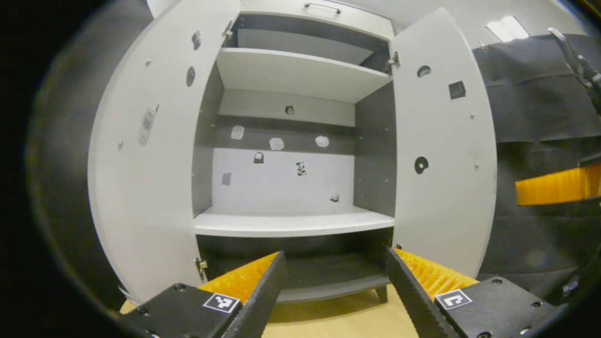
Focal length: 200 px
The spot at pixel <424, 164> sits 351 mm from the camera.
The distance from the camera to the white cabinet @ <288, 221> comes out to 466 mm.
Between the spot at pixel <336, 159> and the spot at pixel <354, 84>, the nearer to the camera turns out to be the spot at pixel <354, 84>.
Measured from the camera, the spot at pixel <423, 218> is 341 mm away.
